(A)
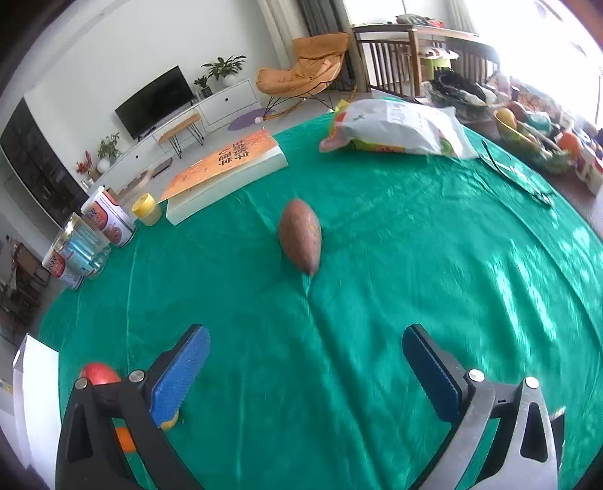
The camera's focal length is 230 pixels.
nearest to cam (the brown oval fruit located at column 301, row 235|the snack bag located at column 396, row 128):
brown oval fruit
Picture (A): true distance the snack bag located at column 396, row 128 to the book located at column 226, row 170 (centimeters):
24.4
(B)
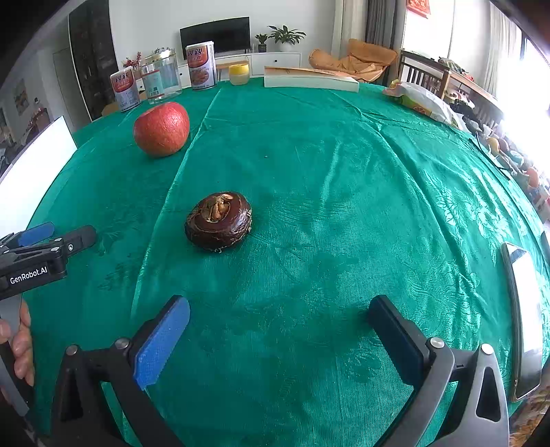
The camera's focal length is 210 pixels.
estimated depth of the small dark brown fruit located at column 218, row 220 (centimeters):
12.4
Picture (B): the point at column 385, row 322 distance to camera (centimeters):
8.7
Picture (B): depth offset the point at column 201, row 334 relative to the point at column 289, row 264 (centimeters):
-2.6
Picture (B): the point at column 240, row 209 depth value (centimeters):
13.0
